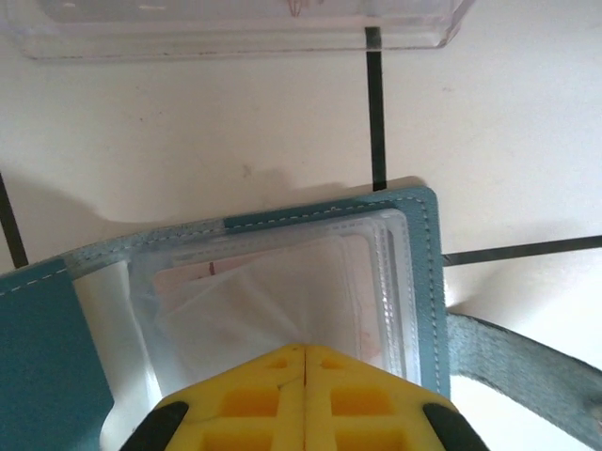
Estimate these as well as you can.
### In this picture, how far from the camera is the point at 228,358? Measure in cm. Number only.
10.4

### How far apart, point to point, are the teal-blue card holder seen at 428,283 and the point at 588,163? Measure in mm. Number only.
56

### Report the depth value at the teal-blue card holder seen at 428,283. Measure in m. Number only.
0.109

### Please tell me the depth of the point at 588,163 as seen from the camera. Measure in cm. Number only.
10.5

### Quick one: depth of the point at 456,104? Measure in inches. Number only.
3.9

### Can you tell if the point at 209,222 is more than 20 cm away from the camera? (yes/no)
no

